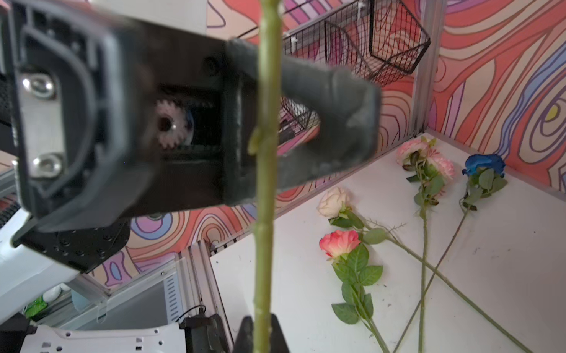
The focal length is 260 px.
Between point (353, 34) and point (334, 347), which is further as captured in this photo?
point (353, 34)

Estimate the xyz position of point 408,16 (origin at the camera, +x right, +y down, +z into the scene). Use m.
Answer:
(0.280, -0.338, 0.621)

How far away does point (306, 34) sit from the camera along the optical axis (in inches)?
20.25

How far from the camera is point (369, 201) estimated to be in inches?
26.43

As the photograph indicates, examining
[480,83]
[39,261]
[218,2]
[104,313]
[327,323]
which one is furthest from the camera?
[480,83]

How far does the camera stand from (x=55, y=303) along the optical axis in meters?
0.62

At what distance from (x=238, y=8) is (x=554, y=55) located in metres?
0.59

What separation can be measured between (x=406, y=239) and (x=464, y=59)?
0.43 metres

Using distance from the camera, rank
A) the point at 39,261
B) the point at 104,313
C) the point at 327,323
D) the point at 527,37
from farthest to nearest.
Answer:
the point at 104,313
the point at 527,37
the point at 327,323
the point at 39,261

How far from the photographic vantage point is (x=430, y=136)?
788 mm

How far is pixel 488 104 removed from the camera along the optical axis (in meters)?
0.67

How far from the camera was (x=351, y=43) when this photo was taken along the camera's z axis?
0.56 meters

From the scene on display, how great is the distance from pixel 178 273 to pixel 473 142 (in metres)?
0.84

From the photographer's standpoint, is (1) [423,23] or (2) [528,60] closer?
(2) [528,60]

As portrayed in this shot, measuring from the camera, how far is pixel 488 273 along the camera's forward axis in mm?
502

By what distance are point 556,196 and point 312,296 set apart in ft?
1.74

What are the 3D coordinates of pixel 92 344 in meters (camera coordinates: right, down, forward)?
(-0.245, 0.201, 0.302)

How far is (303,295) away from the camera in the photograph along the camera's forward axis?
542 mm

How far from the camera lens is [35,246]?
0.575ft

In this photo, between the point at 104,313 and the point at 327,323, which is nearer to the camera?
the point at 327,323

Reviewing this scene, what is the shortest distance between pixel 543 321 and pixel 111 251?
0.61 metres

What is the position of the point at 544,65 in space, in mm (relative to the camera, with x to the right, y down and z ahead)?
(501, -199, 555)

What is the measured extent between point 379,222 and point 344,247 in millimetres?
127
